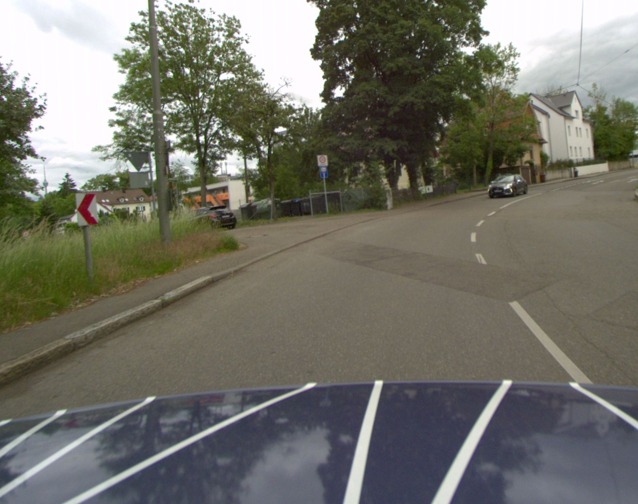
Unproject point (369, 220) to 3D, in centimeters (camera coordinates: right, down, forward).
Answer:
(228, -134, 1608)

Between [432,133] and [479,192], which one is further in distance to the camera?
[479,192]

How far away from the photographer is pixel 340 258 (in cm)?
874

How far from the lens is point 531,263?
7.08 meters

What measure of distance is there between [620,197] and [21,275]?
2343cm

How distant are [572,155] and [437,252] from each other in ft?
171

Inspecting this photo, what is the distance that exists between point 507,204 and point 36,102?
64.5ft

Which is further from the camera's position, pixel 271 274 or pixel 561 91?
pixel 561 91

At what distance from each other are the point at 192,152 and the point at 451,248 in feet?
94.4

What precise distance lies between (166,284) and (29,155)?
8038 mm

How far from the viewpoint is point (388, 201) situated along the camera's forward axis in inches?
787

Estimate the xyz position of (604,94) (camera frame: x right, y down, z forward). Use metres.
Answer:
(49.72, -26.75, 55.81)

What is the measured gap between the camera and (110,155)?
35.6 metres

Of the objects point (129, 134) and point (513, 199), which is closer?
point (513, 199)

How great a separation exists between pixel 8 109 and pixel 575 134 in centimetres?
5939

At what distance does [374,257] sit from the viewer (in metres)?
8.49

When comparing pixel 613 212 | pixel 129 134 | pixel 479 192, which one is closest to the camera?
pixel 613 212

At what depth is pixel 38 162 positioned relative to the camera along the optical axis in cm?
1218

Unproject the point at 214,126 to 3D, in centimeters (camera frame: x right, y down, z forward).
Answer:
(-856, -1070, 3267)

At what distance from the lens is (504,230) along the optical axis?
11.2m

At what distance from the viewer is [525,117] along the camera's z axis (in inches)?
1274

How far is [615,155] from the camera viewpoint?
53864 millimetres

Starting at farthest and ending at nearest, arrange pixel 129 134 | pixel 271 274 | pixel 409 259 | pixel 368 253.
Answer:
pixel 129 134 > pixel 368 253 > pixel 409 259 > pixel 271 274
